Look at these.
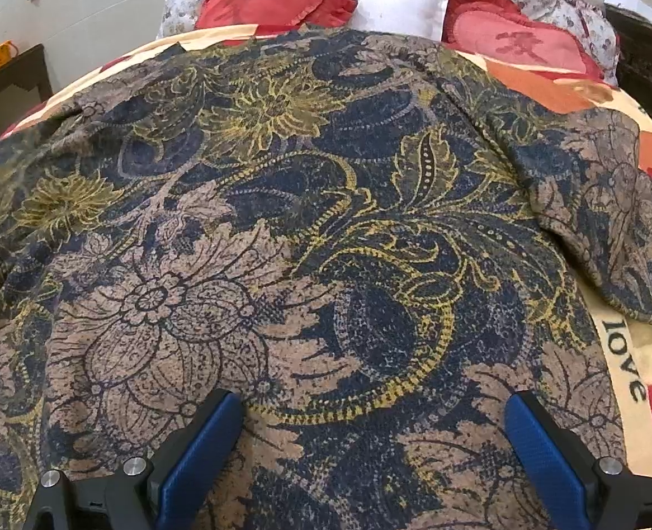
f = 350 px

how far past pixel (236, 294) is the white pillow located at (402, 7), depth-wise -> 45.2 cm
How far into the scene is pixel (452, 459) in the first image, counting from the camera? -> 8.8 cm
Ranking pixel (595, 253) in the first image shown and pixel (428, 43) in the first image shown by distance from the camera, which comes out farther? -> Pixel (428, 43) in the first image shown
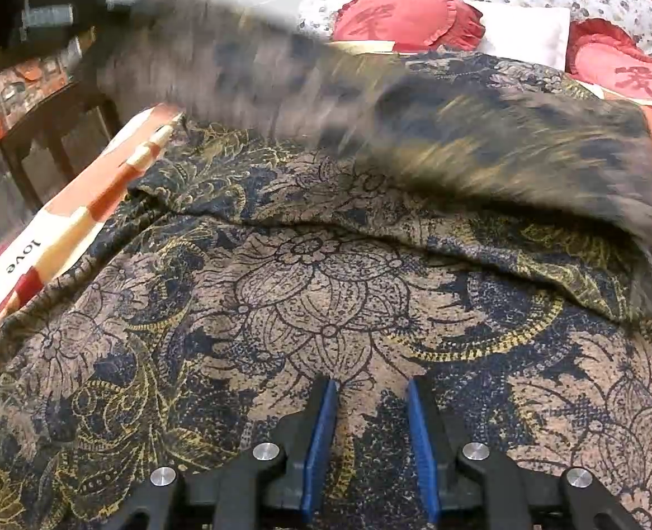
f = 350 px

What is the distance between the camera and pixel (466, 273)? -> 14.2 cm
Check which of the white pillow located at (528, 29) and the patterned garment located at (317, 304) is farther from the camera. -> The white pillow
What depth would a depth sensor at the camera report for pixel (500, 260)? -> 13.8 cm
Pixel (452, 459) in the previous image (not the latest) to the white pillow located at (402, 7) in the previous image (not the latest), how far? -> 81.3 cm
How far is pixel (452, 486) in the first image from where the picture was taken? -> 8.2 cm
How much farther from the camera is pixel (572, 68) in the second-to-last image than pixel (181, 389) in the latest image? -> 40.5 cm
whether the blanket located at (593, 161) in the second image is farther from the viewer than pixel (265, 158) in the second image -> Nope
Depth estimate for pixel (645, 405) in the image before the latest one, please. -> 10.3 cm
